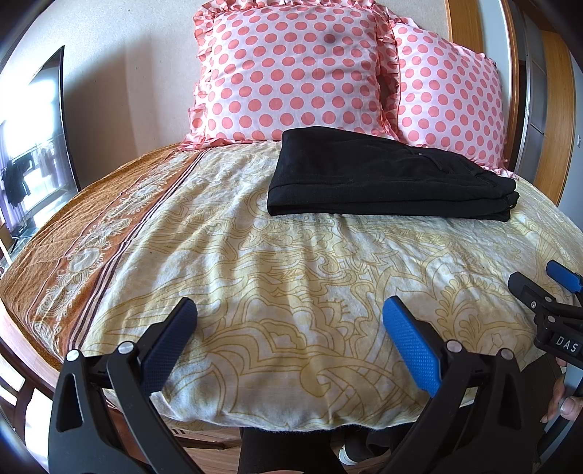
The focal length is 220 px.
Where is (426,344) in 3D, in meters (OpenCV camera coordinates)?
(0.050, 0.039, 0.065)

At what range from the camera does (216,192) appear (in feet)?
0.818

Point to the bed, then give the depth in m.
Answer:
(255,292), 0.127 m

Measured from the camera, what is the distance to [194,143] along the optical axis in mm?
502

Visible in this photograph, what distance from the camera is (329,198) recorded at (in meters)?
0.194

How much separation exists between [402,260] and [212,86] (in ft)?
1.723

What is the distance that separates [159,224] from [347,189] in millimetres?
175

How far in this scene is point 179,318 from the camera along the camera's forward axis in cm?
8.9

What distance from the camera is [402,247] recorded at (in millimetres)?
162

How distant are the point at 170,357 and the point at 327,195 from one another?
0.170m

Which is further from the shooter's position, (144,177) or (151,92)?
(151,92)

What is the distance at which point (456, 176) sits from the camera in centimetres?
22.4

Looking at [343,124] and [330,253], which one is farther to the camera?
[343,124]

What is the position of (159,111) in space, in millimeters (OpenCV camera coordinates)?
(-409, -393, 522)

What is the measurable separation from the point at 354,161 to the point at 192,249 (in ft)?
0.674

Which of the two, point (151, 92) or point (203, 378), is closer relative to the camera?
point (203, 378)

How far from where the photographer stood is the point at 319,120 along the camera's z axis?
0.431m

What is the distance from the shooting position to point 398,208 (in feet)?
0.645
